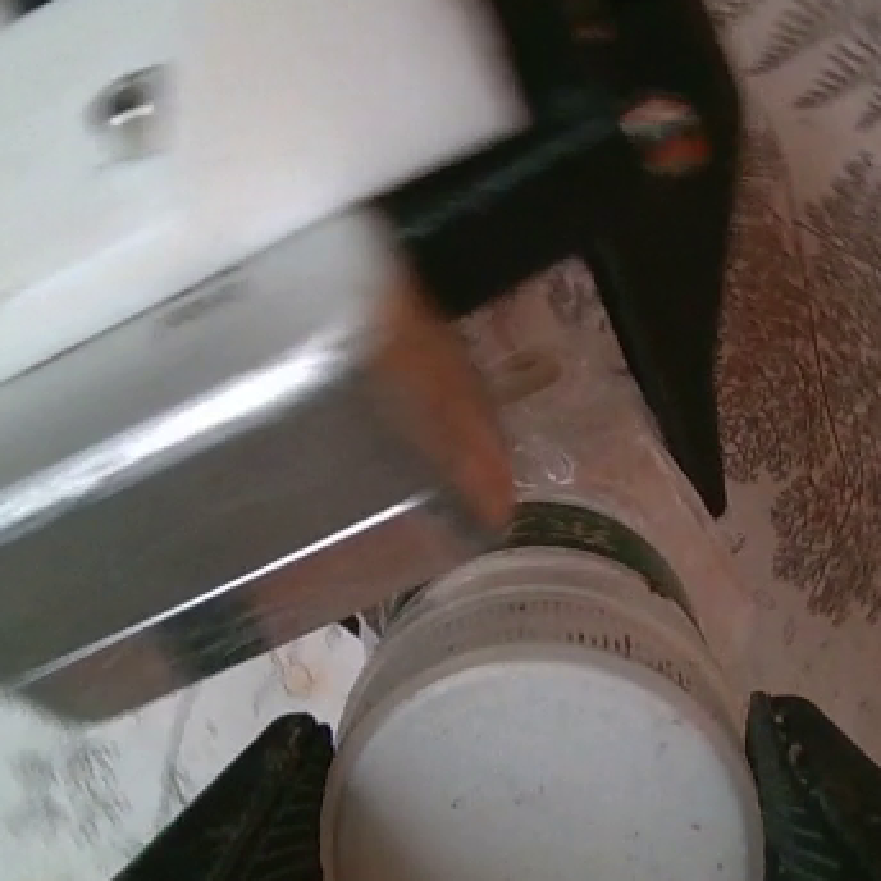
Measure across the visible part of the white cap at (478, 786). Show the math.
Physical span ≈ 3.3 cm
Endpoints: (329, 786), (754, 786)
Span in pixels = 754 - 329 = 425 px
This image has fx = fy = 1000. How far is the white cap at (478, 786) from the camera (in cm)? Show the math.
Depth = focal length × physical span / span in pixels = 1000 × 3.3 / 425 = 7.8 cm
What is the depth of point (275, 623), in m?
0.069
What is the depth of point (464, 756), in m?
0.080
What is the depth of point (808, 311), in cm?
30.4
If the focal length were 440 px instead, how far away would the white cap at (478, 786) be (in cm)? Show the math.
Depth = focal length × physical span / span in pixels = 440 × 3.3 / 425 = 3.4 cm
